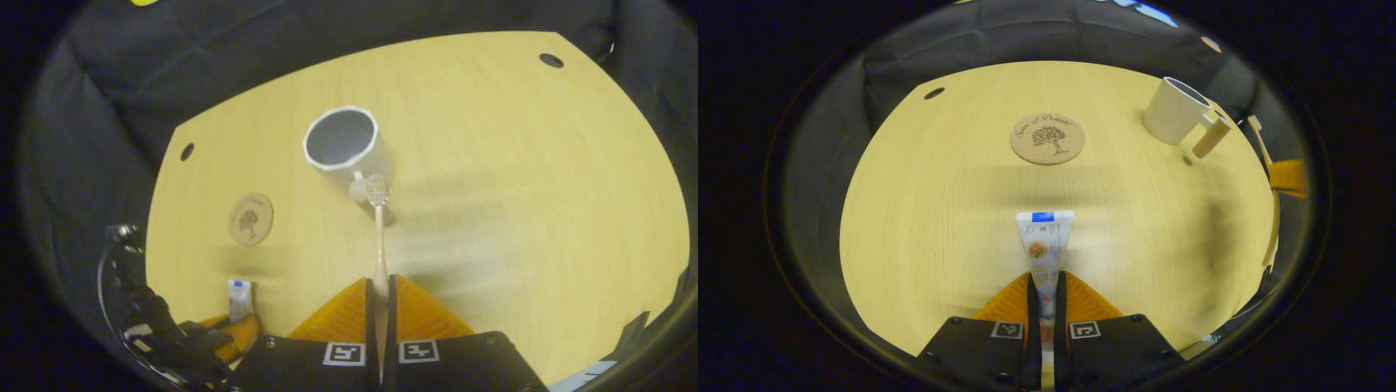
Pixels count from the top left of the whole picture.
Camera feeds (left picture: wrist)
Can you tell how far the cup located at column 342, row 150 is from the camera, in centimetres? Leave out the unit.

28.9

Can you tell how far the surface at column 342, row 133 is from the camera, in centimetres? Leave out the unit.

27.9

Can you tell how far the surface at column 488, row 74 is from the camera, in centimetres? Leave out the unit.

32.4

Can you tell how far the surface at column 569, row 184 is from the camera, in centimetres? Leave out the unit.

21.7

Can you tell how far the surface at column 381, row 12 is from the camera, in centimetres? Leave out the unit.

37.9

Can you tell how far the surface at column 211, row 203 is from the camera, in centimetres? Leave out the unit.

41.1

